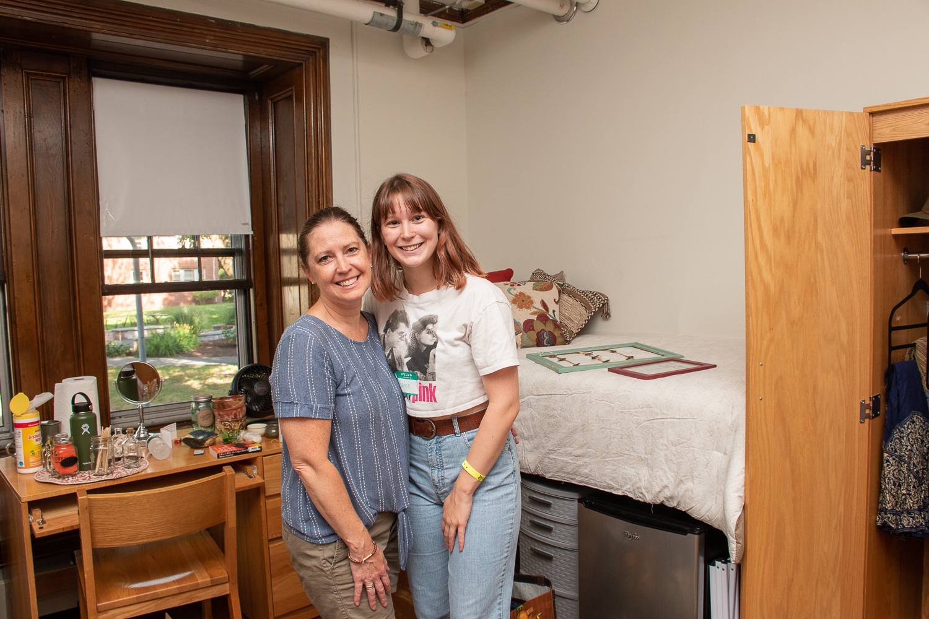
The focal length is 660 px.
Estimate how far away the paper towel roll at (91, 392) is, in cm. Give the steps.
Edge pixels: (69, 377), (69, 432)
Physical span ≈ 20.7 cm
Span in the image = 432 - 377 = 55 px
Distance = focal length · physical span / span in the image = 660 · 20.7 / 55 = 248.4 cm
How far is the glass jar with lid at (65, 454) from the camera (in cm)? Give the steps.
Edge pixels: (61, 432), (65, 475)
Physical span ≈ 14.6 cm
Span in the image = √((65 - 61)² + (475 - 432)²) = 43 px
Distance = focal length · physical span / span in the image = 660 · 14.6 / 43 = 224.1 cm
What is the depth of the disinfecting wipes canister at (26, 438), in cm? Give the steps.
Edge pixels: (26, 412), (28, 473)
Physical span ≈ 21.0 cm
Span in the image = √((28 - 26)² + (473 - 412)²) = 61 px
Distance = focal length · physical span / span in the image = 660 · 21.0 / 61 = 227.2 cm
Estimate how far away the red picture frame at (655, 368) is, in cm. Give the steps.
Edge pixels: (607, 369), (716, 366)
Physical span ≈ 37.2 cm
Span in the image = √((716 - 607)² + (369 - 366)²) = 109 px
Distance = focal length · physical span / span in the image = 660 · 37.2 / 109 = 225.2 cm
